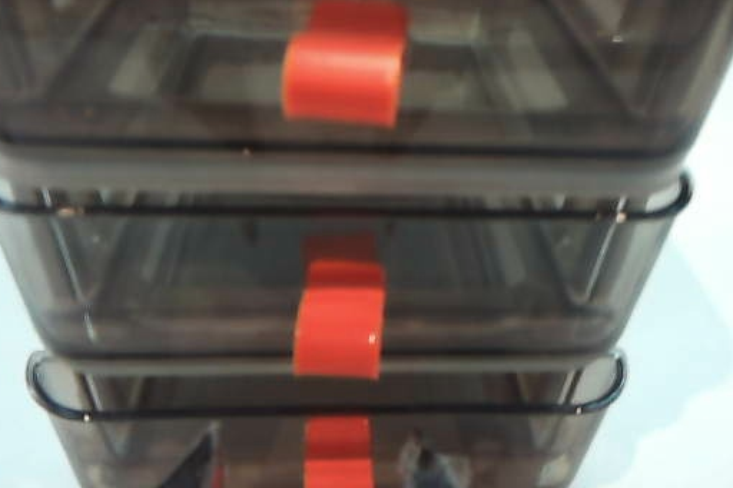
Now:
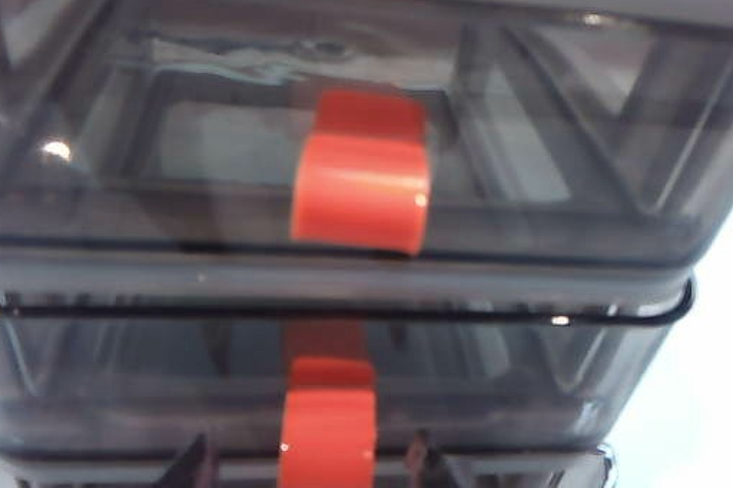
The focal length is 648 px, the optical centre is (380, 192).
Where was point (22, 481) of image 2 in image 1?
[79, 374]
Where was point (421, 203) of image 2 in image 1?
[394, 80]
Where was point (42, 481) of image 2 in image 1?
[96, 374]
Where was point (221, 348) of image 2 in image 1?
[243, 248]
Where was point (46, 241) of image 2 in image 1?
[82, 143]
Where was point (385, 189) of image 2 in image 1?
[363, 68]
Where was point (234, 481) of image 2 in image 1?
[264, 376]
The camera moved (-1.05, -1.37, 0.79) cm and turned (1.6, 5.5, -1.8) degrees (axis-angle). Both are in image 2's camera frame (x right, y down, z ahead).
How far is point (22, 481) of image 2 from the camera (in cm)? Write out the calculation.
Match in image 1: (79, 374)
Lens distortion: small
With the camera's turn undone = (79, 374) rotated by (-1.6, -5.5, 1.8) degrees = (-10, 393)
Shift in y = 393 − 481 = -88 px
Pixels from centre = 393 − 192 = 201 px
Depth = (focal length × move down − pixels from centre × move ahead) ÷ shift = (648 × (-1.37) − 201 × 0.79) ÷ (-88) = (-887.76 − 158.79) ÷ (-88) = -1046.55 ÷ (-88) = 11.9 cm
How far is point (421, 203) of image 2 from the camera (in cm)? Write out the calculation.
Match in image 1: (394, 80)
Lens distortion: small
With the camera's turn undone = (394, 80) rotated by (-1.6, -5.5, 1.8) degrees = (335, 98)
Shift in y = 98 − 203 = -105 px
Pixels from centre = 98 − 192 = -94 px
Depth = (focal length × move down − pixels from centre × move ahead) ÷ shift = (648 × (-1.37) − (-94) × 0.79) ÷ (-105) = (-887.76 − (-74.26)) ÷ (-105) = -813.5 ÷ (-105) = 7.7 cm
